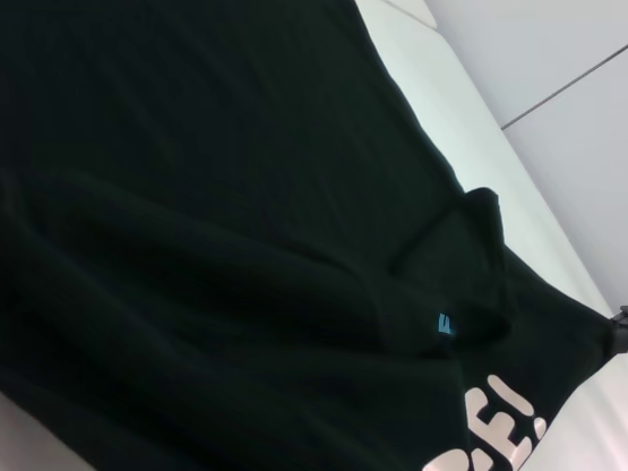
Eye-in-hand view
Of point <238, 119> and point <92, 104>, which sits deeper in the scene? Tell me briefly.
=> In this photo, of point <238, 119> and point <92, 104>, the more distant one is point <238, 119>.
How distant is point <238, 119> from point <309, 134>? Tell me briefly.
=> The real-world distance between point <309, 134> and point <238, 119> is approximately 71 mm.
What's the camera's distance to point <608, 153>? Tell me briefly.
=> Along the camera's viewing axis, point <608, 153> is 893 mm out.
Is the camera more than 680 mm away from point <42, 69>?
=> no
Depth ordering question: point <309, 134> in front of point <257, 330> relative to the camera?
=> no
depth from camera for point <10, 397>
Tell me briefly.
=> Point <10, 397> sits 220 mm from the camera.
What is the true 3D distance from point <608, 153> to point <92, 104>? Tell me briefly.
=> The estimated distance from point <92, 104> to point <608, 153> is 750 mm.
